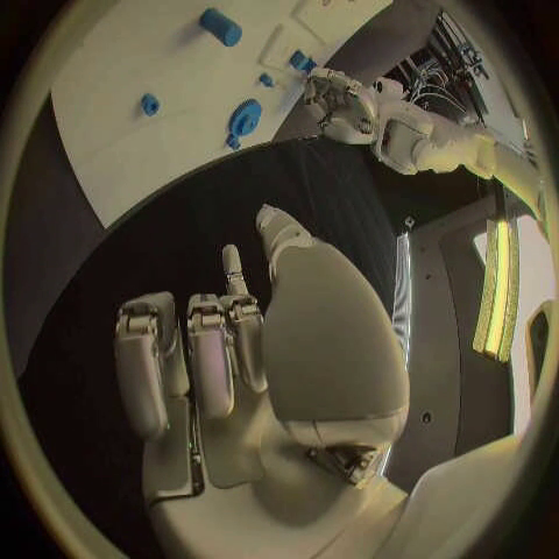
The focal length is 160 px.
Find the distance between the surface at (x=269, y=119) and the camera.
Approximately 259 mm.
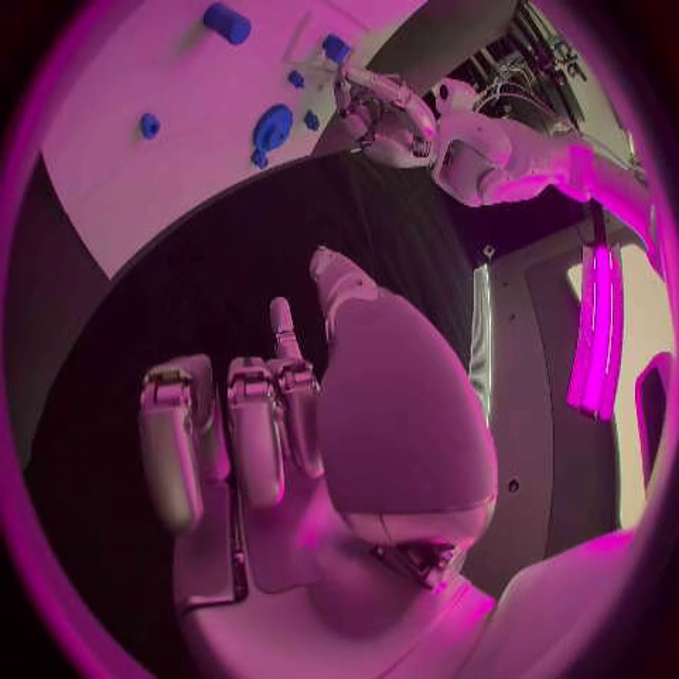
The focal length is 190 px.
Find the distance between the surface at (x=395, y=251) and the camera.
Approximately 1058 mm.
